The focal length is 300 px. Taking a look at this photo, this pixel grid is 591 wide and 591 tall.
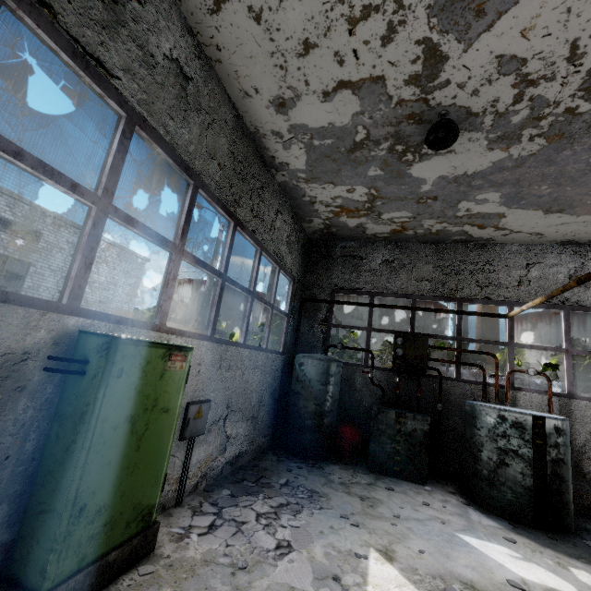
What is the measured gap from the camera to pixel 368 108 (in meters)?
5.12

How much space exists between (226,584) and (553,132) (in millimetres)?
8094

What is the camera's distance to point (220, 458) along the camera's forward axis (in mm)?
5918

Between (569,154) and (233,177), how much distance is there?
623cm

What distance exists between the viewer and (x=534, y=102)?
180 inches

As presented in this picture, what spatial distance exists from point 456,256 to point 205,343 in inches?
320

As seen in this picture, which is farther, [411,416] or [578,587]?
[411,416]

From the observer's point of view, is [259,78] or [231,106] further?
[231,106]

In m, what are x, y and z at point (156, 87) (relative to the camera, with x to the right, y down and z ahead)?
(-1.76, -2.64, 3.74)

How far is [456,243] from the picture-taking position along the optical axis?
942 centimetres

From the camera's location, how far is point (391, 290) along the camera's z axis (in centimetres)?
964

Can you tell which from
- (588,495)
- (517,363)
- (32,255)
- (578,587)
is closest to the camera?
(578,587)

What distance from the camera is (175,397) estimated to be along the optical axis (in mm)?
3824

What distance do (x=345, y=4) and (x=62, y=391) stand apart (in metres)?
5.50

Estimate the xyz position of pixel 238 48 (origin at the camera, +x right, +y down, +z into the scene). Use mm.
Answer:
(-854, -3713, 4441)

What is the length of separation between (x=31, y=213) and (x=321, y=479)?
2821 centimetres

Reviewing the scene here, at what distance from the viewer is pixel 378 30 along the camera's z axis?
3939 millimetres

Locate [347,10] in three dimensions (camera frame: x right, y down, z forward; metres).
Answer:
(0.66, -3.63, 3.77)

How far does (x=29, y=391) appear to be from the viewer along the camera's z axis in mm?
2654

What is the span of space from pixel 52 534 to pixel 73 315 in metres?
1.91

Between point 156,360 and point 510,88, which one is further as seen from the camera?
point 510,88

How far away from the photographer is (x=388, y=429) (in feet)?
25.5

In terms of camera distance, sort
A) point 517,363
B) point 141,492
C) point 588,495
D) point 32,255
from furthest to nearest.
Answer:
point 517,363 → point 32,255 → point 588,495 → point 141,492
